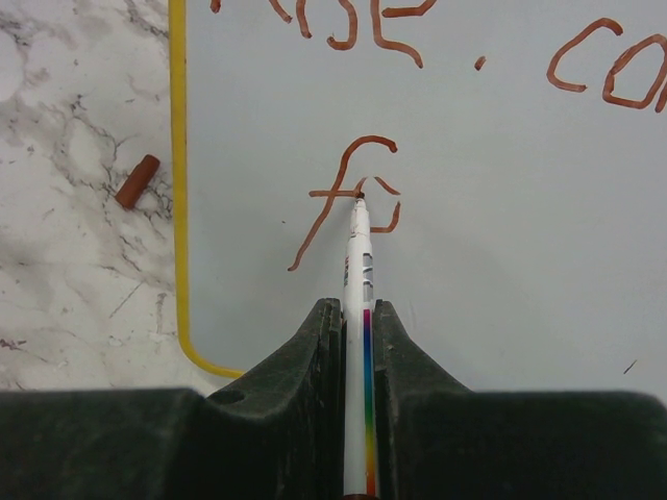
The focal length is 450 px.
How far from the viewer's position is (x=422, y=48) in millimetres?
168

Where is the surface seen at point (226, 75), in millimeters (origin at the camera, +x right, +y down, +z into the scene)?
(-41, -68, 182)

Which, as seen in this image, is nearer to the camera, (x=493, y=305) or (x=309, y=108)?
(x=309, y=108)

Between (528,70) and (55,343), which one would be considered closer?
(528,70)

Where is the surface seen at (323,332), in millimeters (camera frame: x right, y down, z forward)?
(-2, 20, 108)

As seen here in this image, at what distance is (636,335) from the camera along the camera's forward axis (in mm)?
219

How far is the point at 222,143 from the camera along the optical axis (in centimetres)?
19.6

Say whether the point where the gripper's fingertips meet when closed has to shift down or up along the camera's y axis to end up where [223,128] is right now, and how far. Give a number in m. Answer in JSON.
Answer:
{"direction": "up", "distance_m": 0.071}

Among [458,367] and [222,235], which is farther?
[458,367]

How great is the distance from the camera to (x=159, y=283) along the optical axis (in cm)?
30.5

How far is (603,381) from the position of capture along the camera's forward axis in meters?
0.236

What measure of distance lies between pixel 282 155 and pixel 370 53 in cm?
5.6

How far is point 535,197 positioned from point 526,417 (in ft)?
0.588

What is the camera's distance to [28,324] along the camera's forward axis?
0.291 meters

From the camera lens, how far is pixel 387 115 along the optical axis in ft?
0.599

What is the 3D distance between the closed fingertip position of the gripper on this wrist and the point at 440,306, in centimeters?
9.0

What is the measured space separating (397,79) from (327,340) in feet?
0.375

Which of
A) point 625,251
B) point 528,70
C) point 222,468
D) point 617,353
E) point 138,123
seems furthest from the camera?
point 138,123

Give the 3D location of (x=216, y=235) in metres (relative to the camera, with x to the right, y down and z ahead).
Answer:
(-0.055, -0.007, 0.220)

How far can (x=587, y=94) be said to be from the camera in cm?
16.8

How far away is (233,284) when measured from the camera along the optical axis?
0.233 m

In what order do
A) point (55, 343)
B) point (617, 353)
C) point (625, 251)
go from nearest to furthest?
point (625, 251)
point (617, 353)
point (55, 343)

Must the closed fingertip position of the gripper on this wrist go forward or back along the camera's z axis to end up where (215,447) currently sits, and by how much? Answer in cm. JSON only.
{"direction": "back", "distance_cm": 11.6}

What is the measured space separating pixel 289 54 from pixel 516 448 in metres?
0.172

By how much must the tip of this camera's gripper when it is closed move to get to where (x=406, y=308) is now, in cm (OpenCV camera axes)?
(2.9, 1.0, 8.0)

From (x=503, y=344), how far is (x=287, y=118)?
0.158 m

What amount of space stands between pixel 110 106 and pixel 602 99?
0.333 m
